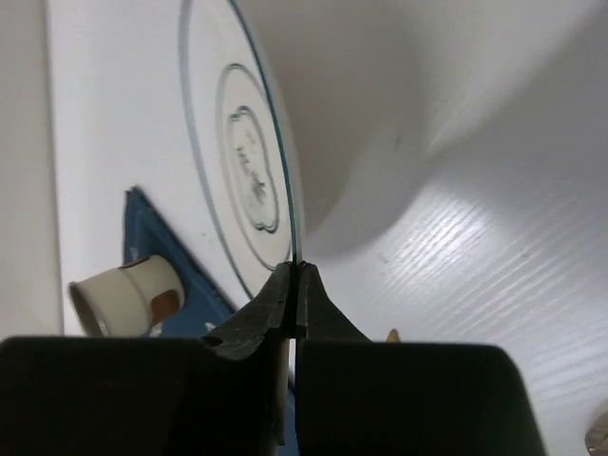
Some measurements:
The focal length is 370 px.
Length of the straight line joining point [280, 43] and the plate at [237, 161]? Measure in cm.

7.6 centimeters

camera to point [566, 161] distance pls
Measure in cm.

13.8 centimeters

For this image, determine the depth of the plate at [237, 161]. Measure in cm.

24.0 centimeters

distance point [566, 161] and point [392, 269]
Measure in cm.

9.7 centimeters

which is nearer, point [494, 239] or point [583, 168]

point [583, 168]

